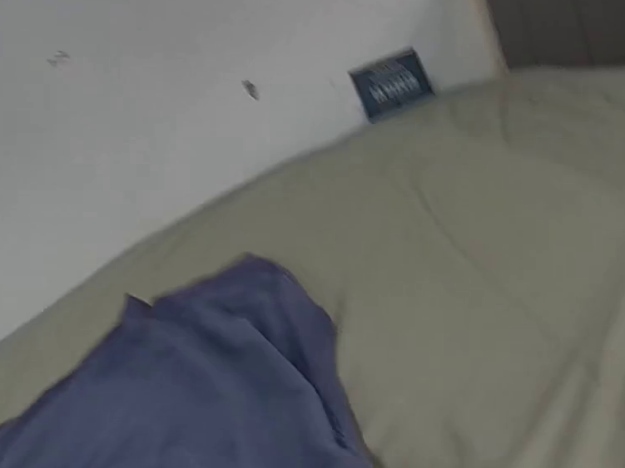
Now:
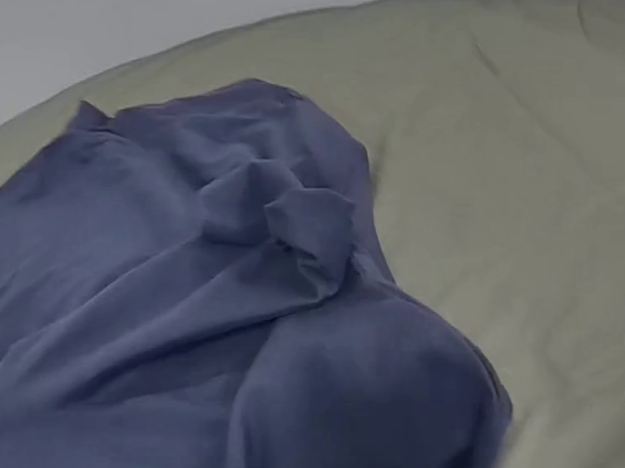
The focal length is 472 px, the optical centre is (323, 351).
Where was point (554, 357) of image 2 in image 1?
[450, 428]
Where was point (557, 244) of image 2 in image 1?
[457, 349]
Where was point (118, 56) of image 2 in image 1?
[139, 231]
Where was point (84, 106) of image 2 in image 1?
[129, 299]
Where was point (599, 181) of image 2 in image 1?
[494, 287]
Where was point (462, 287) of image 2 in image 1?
[393, 395]
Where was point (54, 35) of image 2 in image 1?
[81, 220]
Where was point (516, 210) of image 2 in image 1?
[431, 330]
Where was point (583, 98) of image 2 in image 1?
[491, 209]
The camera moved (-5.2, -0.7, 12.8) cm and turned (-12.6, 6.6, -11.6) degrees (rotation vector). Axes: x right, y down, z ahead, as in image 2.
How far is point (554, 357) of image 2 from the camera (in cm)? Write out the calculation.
In image 1: (450, 428)
Lens distortion: too large to triangulate
Depth by eye ≈ 17.7 cm
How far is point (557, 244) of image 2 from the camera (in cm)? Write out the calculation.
In image 1: (457, 349)
Lens distortion: too large to triangulate
Depth by eye ≈ 21.6 cm
